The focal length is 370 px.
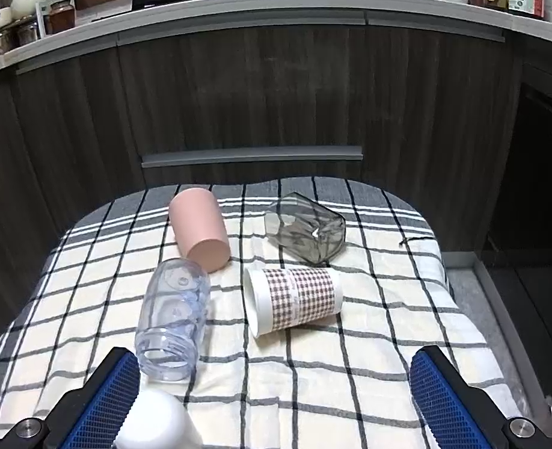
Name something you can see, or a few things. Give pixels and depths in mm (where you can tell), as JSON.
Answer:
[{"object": "pink cup", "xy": [200, 230], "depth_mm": 455}, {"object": "dark glass tumbler", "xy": [306, 229]}, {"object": "clear plastic cup", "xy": [173, 318]}, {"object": "checked paper cup", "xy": [293, 300], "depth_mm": 355}]

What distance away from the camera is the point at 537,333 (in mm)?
695

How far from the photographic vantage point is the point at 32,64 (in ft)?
2.588

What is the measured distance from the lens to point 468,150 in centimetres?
88.1

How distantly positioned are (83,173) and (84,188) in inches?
2.06

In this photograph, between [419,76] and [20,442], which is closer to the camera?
[20,442]

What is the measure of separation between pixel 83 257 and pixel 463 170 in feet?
3.029

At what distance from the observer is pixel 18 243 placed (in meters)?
0.910

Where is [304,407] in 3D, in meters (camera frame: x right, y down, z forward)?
(0.026, 0.165, 0.306)

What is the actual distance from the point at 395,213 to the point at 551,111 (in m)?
0.475

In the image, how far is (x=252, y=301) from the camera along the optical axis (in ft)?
1.343

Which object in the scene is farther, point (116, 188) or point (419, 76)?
point (116, 188)

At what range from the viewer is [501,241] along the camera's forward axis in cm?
89.9

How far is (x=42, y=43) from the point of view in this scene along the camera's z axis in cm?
73.9

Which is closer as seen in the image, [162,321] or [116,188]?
[162,321]

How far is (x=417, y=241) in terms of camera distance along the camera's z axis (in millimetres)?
499

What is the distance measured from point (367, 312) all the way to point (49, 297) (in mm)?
422

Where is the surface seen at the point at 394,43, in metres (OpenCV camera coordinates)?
(0.272, -0.422, 0.752)
